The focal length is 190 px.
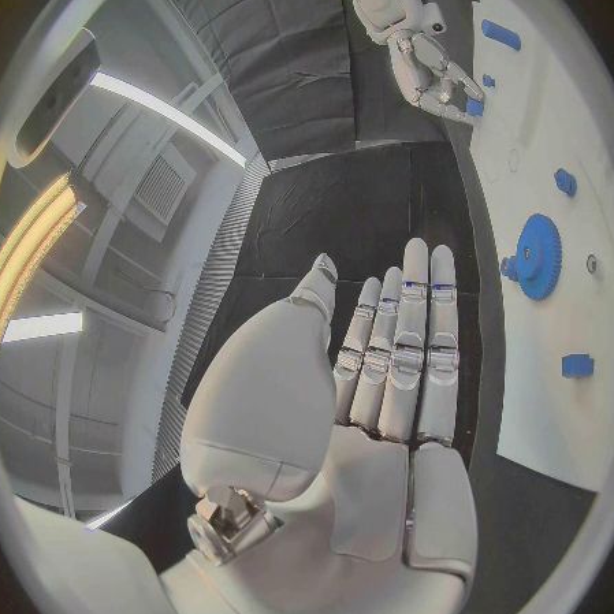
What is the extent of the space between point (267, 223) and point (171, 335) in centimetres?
114.9

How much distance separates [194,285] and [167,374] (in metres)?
0.68

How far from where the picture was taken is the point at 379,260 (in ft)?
2.46

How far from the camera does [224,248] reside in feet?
4.70

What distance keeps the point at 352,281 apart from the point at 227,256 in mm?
1038

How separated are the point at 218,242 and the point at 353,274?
1.30m

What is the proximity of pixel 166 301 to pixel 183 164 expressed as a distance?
127.6 cm

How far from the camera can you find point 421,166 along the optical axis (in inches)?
30.32

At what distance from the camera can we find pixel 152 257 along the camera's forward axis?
59.87 inches

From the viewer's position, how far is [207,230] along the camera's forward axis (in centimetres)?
170.1

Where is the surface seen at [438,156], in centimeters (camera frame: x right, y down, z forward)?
(71.5, -67.6, 74.0)

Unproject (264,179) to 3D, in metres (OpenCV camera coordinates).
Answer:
(-0.367, -0.883, 1.439)

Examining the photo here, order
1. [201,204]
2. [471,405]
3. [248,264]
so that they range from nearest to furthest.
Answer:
1. [471,405]
2. [248,264]
3. [201,204]

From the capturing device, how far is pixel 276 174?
1368 mm

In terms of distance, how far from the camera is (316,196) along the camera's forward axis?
1057 mm

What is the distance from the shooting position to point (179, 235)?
1.69m

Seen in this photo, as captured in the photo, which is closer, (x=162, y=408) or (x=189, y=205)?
(x=162, y=408)

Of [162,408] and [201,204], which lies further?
[201,204]

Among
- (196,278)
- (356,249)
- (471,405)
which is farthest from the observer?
(196,278)

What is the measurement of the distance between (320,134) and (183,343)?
161.5 cm

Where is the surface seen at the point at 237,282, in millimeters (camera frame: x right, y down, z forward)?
(-468, -135, 1186)

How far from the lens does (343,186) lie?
977 mm

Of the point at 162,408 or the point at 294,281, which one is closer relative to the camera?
the point at 294,281
